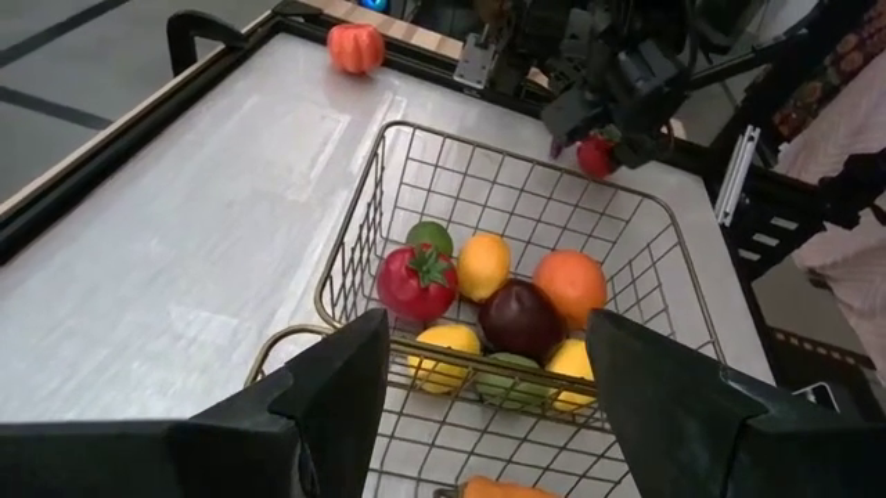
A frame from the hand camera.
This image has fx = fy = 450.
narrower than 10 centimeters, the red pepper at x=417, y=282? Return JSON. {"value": true}
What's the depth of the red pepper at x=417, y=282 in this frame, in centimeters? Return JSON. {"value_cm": 36.2}
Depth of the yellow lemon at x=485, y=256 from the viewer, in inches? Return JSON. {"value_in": 16.8}
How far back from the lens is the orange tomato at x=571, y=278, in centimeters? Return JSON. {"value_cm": 41.4}
